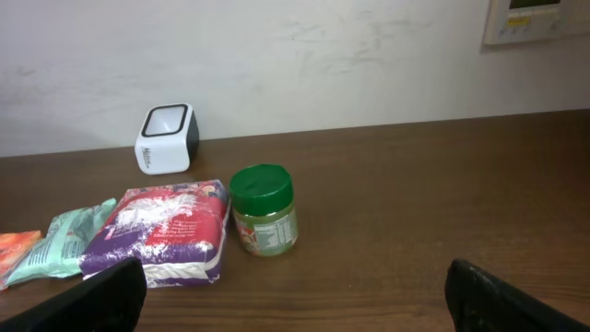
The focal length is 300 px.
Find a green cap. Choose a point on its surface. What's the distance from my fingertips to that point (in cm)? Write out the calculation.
Where the fingertips would meet: pixel (291, 274), depth ≈ 9.5 cm
Green cap: pixel (261, 184), depth ≈ 30.7 cm
Forward = object depth - fingertip depth = 30.7 - 9.5 = 21.2 cm
Right of the fingertips ≈ -3.2 cm
Down from the fingertips ≈ -1.4 cm
Straight-line distance = √(forward² + right² + down²) = √(21.2² + (-3.2)² + (-1.4)²) = 21.5 cm
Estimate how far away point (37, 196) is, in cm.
50.2
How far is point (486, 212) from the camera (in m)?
0.36
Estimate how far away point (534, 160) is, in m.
0.45
